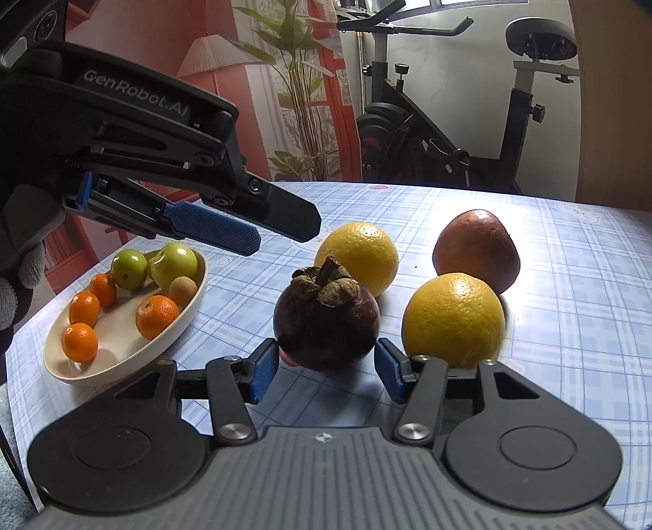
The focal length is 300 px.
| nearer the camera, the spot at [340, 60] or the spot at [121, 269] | the spot at [121, 269] |
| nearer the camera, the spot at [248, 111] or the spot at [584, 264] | the spot at [584, 264] |
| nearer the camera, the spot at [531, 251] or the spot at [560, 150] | the spot at [531, 251] |
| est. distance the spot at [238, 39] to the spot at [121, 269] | 860 mm |
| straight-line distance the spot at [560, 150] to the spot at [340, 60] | 876 mm |
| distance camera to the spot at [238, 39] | 730 mm |
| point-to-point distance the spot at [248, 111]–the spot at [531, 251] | 905 mm |
